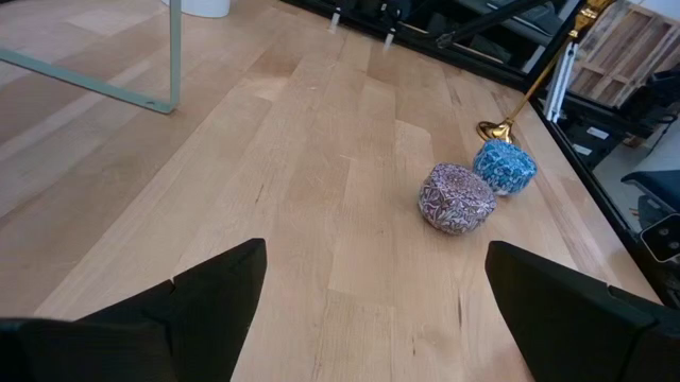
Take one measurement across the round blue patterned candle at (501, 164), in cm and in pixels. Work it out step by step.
Real size ≈ 6.2 cm
Opposite edges: (483, 146), (524, 186)
Apparent size = √((524 − 483)² + (186 − 146)²) = 57 px
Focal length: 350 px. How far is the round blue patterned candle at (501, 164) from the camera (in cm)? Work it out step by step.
Distance from the camera = focal length × real size / apparent size = 350 × 6.2 / 57 = 38.1 cm
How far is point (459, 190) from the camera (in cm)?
29.5
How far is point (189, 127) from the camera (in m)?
0.305
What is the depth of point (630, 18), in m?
0.654
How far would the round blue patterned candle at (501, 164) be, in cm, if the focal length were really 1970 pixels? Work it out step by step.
Distance from the camera = focal length × real size / apparent size = 1970 × 6.2 / 57 = 214.3 cm
